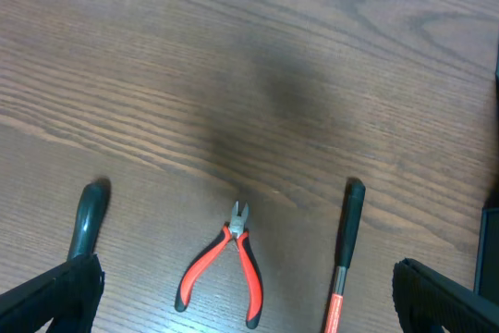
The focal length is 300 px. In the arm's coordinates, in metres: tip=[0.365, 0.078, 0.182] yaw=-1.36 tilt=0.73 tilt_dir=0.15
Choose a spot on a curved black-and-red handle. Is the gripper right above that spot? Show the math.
Curved black-and-red handle: pixel (206, 257)
Where the gripper would land: (234, 258)
Error right in the picture ≈ -0.025 m
Error up in the picture ≈ 0.000 m
Picture right, in the arm's axes = (cos(yaw), sin(yaw)) = (cos(-1.36), sin(-1.36)) = (0.209, -0.978)
Picture up, in the arm's axes = (-sin(yaw), cos(yaw)) = (0.978, 0.209)
Move = error right × picture right + error up × picture up = -0.025 × (0.209, -0.978) + 0.000 × (0.978, 0.209) = (-0.005, 0.024) m
Target = tip + move = (0.365, 0.078) + (-0.005, 0.024) = (0.360, 0.102) m
Distance to move = √((-0.005)² + 0.024²) = 0.025 m
Lined up (within 0.02 m)? 0.025 ≥ 0.02, so no
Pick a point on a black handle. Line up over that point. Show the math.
Black handle: pixel (93, 203)
Where the gripper would land: (234, 258)
Error right in the picture ≈ -0.127 m
Error up in the picture ≈ 0.046 m
Picture right, in the arm's axes = (cos(yaw), sin(yaw)) = (cos(-1.36), sin(-1.36)) = (0.209, -0.978)
Picture up, in the arm's axes = (-sin(yaw), cos(yaw)) = (0.978, 0.209)
Move = error right × picture right + error up × picture up = -0.127 × (0.209, -0.978) + 0.046 × (0.978, 0.209) = (0.018, 0.134) m
Target = tip + move = (0.365, 0.078) + (0.018, 0.134) = (0.383, 0.212) m
Distance to move = √(0.018² + 0.134²) = 0.135 m
Lined up to begin with (within 0.02 m)? 0.135 ≥ 0.02, so no
